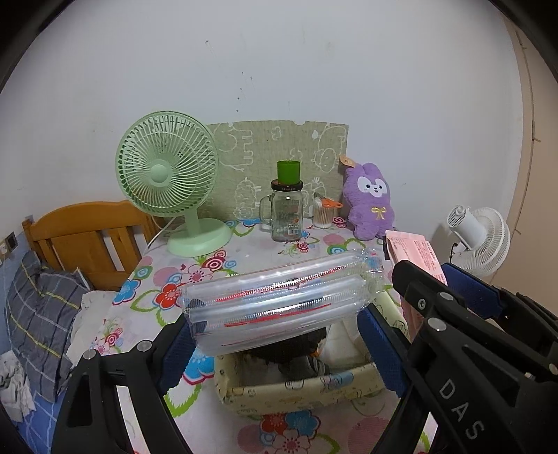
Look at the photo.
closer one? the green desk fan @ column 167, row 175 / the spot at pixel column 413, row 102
the green desk fan @ column 167, row 175
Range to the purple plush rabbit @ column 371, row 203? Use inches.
19.9 in
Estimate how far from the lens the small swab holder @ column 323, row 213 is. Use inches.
21.9 in
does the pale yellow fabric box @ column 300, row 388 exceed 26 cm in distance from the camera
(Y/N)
N
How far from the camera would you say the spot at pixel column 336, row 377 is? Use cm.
14.7 cm
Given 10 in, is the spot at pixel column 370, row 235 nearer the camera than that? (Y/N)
N
